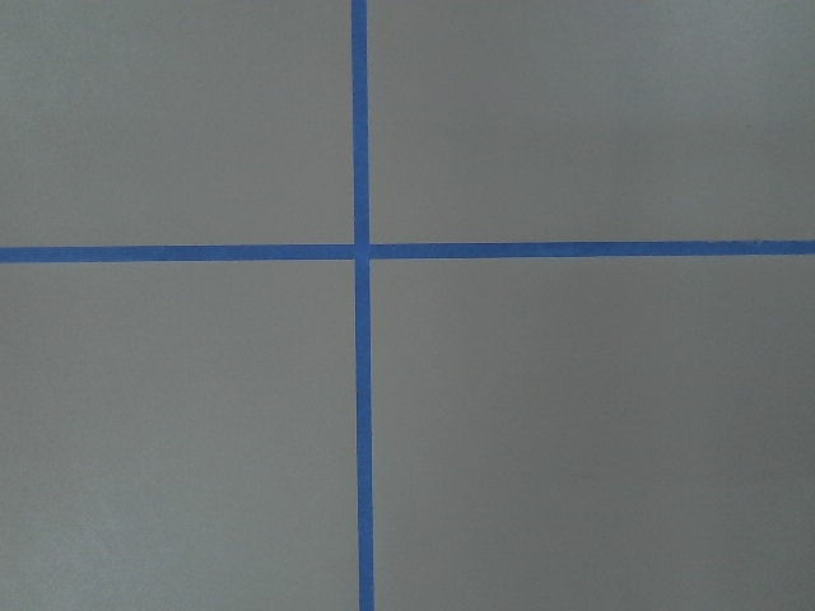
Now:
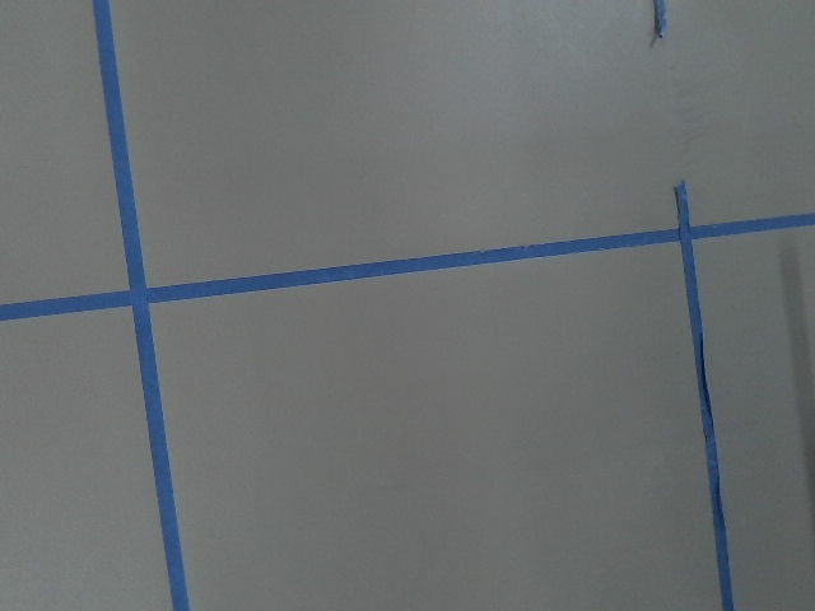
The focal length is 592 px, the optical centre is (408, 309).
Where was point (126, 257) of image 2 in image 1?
[355, 212]
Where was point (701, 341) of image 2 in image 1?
out of view
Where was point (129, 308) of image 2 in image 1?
[351, 262]
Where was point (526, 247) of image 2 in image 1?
[759, 242]
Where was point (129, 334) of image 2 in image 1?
[349, 287]
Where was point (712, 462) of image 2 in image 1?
out of view
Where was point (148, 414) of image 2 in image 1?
[357, 367]
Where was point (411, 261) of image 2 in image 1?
[634, 245]
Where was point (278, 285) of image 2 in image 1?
[495, 255]
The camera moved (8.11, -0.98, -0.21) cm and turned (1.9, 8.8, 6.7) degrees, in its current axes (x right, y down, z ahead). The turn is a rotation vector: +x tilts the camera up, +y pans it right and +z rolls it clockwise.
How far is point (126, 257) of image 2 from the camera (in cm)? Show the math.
Same point in image 1: (355, 212)
Lens distortion: small
Corrected for the turn = (355, 212) rotated by (-1.9, -8.8, -6.7) degrees = (252, 242)
Disparity in x = 252 - 126 = 126 px
Pixels from centre = 252 - 408 = -156 px
Depth = (focal length * move right - pixels from centre * move ahead) / disparity = (592 * 8.11 - (-156) * (-0.21)) / 126 = (4801.12 - 32.76) / 126 = 4768.36 / 126 = 37.8 cm
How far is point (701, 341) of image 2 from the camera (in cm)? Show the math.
Same point in image 1: out of view, so can't triangulate
Depth by eye: about 46.4 cm
